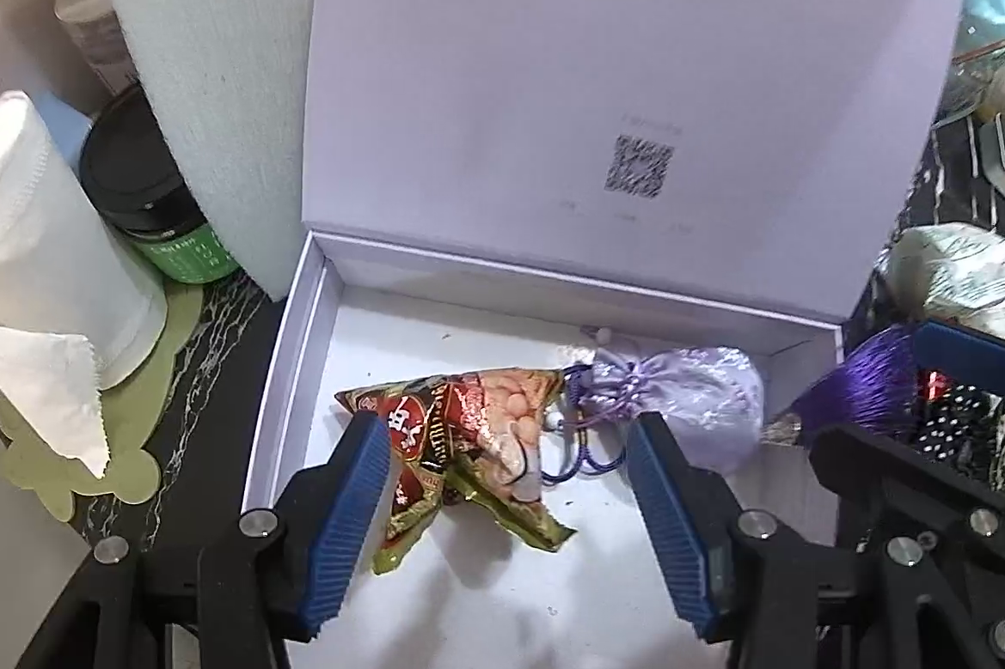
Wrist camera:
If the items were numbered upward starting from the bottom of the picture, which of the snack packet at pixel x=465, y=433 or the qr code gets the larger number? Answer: the qr code
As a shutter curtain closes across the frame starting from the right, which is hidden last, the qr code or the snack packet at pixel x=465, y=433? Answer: the snack packet
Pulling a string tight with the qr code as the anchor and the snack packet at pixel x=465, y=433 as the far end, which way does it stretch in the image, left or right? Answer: left
